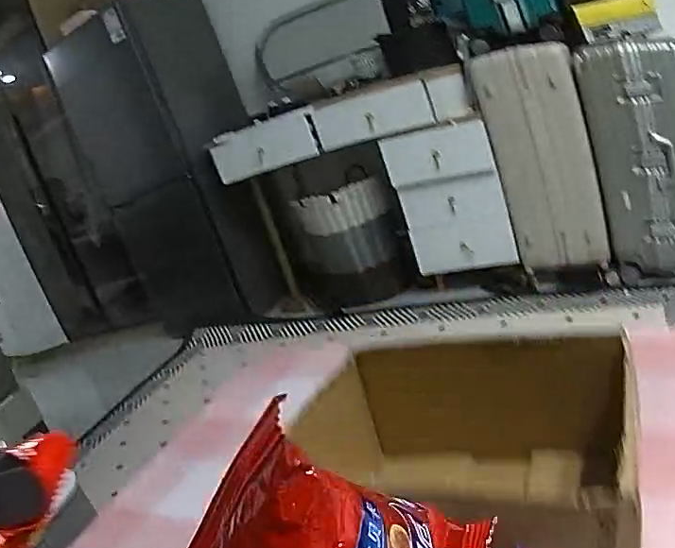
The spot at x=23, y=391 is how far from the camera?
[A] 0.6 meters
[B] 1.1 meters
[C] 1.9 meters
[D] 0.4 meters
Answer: [C]
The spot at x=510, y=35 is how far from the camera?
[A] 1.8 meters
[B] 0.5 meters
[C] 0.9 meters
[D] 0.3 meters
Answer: [A]
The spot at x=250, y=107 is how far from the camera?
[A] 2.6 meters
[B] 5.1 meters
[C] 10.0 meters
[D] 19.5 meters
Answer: [A]
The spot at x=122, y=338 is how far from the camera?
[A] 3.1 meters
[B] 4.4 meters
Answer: [A]
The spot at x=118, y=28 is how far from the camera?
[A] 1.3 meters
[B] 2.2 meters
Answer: [B]
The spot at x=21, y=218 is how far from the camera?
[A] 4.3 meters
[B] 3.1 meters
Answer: [B]
